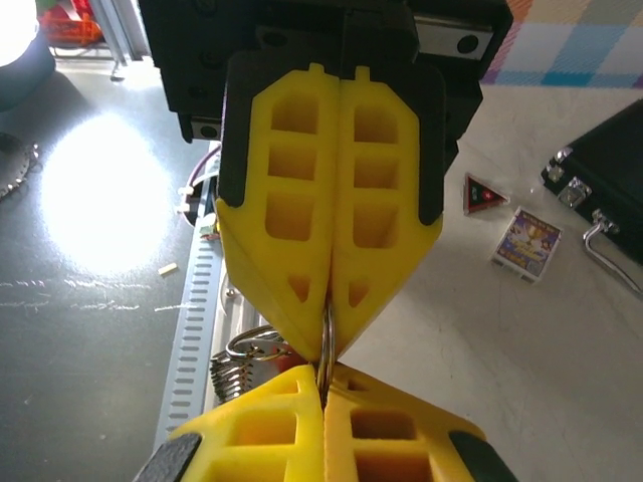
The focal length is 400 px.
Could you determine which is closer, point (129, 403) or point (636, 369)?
point (129, 403)

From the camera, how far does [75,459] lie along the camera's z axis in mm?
357

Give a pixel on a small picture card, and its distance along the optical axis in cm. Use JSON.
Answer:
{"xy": [529, 243], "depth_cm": 47.4}

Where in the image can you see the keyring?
[327, 343]

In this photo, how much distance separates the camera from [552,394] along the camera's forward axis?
0.401 m

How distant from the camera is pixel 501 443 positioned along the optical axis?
376mm

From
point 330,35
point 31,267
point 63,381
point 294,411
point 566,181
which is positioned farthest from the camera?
point 566,181

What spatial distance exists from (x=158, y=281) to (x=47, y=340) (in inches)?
4.86

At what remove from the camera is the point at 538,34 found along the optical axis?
0.644 m

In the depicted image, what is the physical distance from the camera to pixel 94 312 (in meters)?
0.428

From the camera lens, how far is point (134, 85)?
62.4 cm

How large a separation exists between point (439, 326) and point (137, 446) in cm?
32.6

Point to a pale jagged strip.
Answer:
(233, 378)

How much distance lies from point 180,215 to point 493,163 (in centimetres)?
43.9

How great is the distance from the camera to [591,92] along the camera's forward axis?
2.153ft

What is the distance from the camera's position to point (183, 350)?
41.3cm

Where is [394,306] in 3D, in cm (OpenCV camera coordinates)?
(8.8, 7.3, 44.6)

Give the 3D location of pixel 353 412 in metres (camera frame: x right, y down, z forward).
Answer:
(0.007, 0.031, 0.071)

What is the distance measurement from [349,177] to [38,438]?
1.413ft

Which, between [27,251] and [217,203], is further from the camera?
[27,251]
